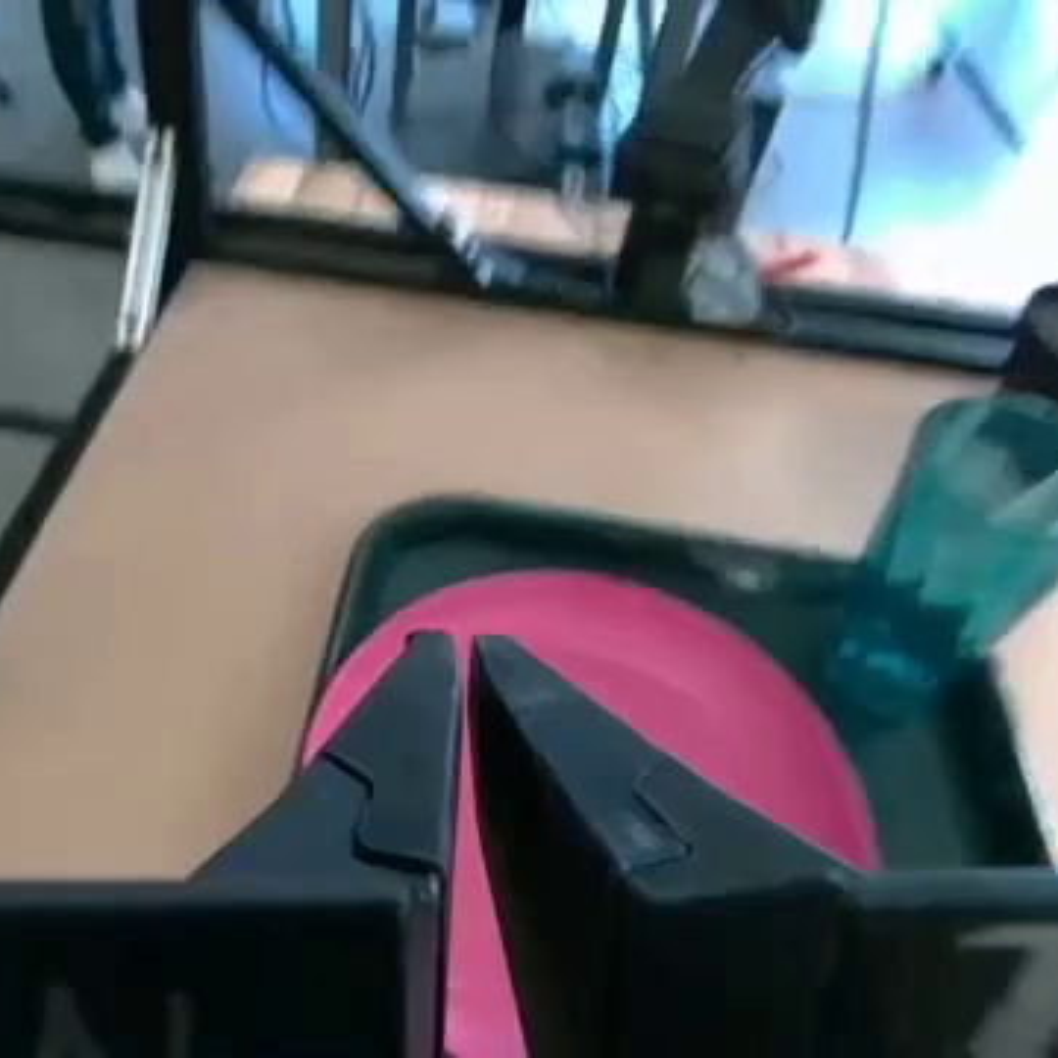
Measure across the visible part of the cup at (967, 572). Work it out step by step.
Actual span ≈ 8.0 cm
Endpoints: (894, 493), (1014, 622)
Span in pixels = √((1014 − 894)² + (622 − 493)²) = 176 px
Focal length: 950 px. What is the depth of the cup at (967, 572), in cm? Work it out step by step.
Depth = focal length × actual span / span in pixels = 950 × 8.0 / 176 = 43.2 cm
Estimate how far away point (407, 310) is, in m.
0.774
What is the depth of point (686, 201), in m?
0.675
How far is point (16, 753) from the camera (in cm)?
47.3
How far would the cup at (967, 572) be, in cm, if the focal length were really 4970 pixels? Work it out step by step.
Depth = focal length × actual span / span in pixels = 4970 × 8.0 / 176 = 225.9 cm
